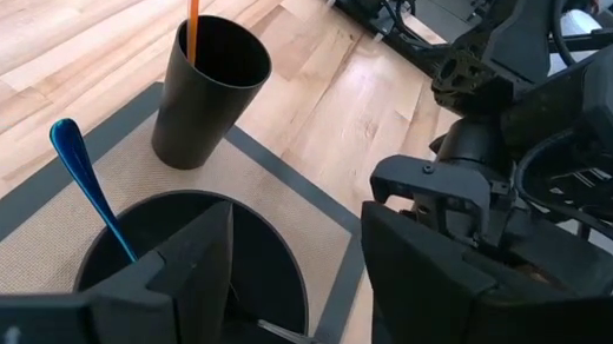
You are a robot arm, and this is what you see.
Question: In gripper coordinates, how is the bowl located at x=274, y=282 offset from the fingertips, in centimetres?
Answer: left by 0.4cm / down by 12.7cm / forward by 13.5cm

